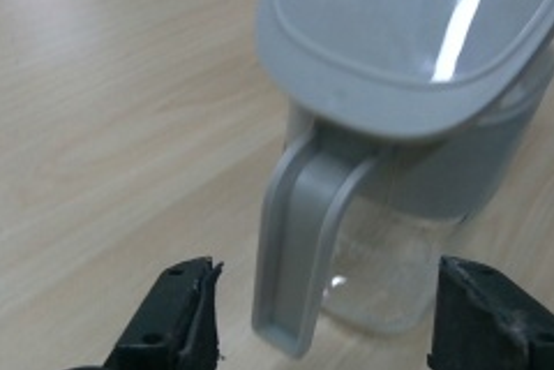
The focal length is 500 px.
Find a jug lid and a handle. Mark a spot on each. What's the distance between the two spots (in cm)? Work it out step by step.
Jug lid: at (393, 56), depth ≈ 12.7 cm
Handle: at (328, 160), depth ≈ 13.9 cm
Difference in the image plane ≈ 2.9 cm
Depth difference = 13.9 − 12.7 = 1.2 cm
Distance = √(difference in the image plane² + depth difference²) = √(2.9² + 1.2²) = 3.1 cm
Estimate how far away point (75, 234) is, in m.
0.24
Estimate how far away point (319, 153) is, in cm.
14.0
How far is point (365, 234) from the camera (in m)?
0.17
